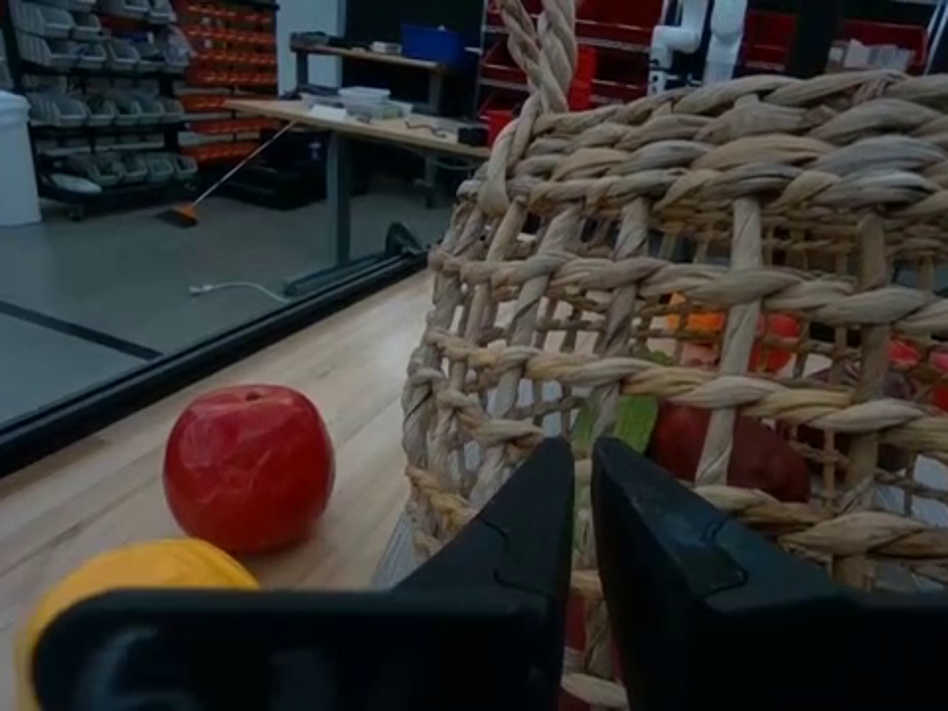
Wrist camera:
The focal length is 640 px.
Measure the width of the glossy red tomato @ <247, 463> from the image. Use centimeters.
Answer: 7.7
